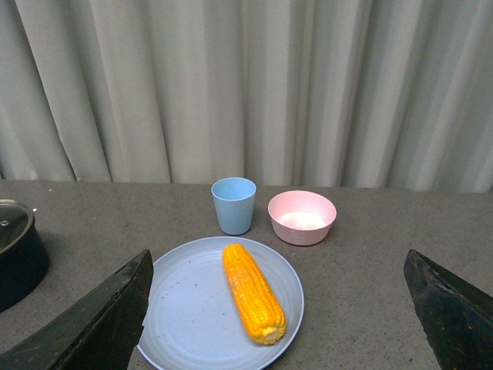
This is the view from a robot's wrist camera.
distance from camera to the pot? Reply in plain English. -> 428 mm, roughly.
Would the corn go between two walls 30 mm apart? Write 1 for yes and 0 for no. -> 0
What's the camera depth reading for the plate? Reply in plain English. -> That's 411 mm.
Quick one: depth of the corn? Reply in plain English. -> The corn sits about 380 mm away.
